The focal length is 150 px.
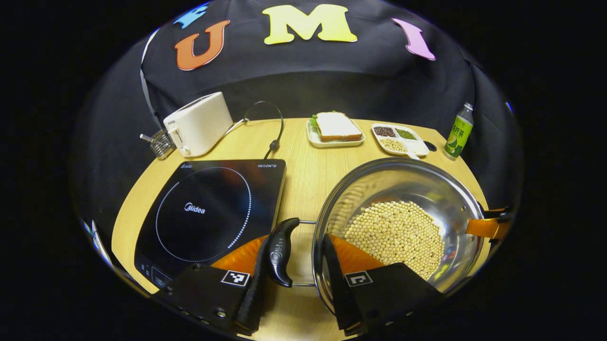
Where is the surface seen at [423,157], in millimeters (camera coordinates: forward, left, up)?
(291, -305, 42)

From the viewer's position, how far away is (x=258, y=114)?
0.558 m

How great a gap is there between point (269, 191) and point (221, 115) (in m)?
0.385

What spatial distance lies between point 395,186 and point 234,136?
1.537 feet

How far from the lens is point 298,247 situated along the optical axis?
0.192 meters

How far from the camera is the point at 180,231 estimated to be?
152 millimetres

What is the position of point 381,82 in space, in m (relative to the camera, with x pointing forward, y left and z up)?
(0.431, -0.309, 0.400)

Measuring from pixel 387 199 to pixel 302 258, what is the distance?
16.6 cm

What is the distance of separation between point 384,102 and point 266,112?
1.604ft

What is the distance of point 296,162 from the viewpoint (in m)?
0.329

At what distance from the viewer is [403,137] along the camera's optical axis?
1.128 feet

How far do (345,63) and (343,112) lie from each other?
232 millimetres

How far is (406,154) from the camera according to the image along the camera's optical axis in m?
0.288

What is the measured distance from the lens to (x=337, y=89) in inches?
18.88

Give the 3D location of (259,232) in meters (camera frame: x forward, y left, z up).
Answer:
(0.165, 0.052, -0.083)

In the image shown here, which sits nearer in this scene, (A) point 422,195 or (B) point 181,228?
(B) point 181,228

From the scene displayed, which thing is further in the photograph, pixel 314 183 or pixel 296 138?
pixel 296 138

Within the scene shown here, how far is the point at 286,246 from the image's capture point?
11.9cm

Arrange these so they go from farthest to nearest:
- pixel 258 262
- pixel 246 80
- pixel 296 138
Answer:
pixel 246 80 > pixel 296 138 > pixel 258 262

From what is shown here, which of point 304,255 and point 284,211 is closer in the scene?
point 304,255

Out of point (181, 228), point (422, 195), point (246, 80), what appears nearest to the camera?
point (181, 228)

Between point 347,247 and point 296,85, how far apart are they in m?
0.574

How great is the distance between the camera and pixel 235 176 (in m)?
0.240
